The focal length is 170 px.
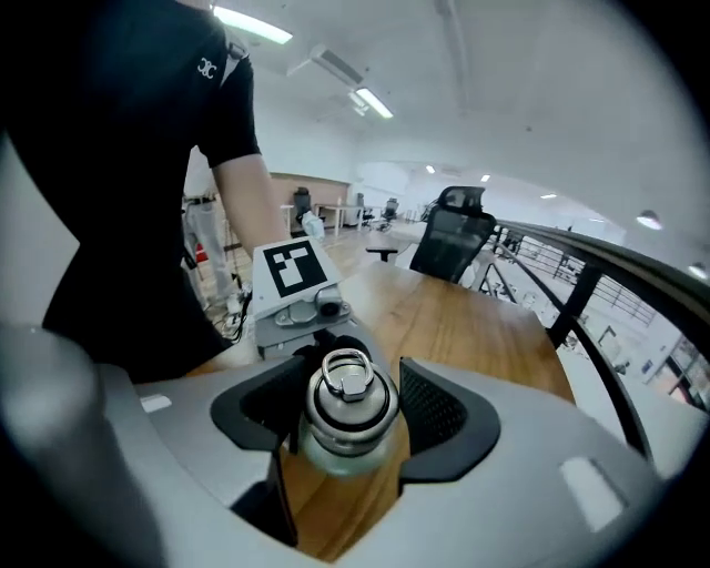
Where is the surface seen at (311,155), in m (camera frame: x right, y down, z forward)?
(-1.057, -2.871, 3.342)

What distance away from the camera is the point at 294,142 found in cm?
293.0

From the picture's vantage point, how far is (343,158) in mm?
3976

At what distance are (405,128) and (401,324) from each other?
5135 mm

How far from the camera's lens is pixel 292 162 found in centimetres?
311.1

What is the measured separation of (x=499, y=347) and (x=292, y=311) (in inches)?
15.54

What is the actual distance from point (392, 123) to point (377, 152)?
90.3cm

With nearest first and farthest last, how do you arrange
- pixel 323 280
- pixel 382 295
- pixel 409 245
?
1. pixel 323 280
2. pixel 382 295
3. pixel 409 245

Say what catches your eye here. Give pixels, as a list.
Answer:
- lid (347, 388)

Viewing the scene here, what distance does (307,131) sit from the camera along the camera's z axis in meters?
3.00

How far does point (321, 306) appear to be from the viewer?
150 millimetres

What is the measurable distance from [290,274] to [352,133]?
5429 mm

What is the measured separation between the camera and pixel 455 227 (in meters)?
0.92

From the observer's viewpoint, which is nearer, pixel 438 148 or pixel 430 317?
pixel 430 317

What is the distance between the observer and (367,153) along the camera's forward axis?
429.2 cm

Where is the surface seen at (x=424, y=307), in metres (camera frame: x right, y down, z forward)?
(0.168, 0.073, 0.394)

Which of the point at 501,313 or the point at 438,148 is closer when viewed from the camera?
the point at 501,313

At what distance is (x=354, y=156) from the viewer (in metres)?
4.19
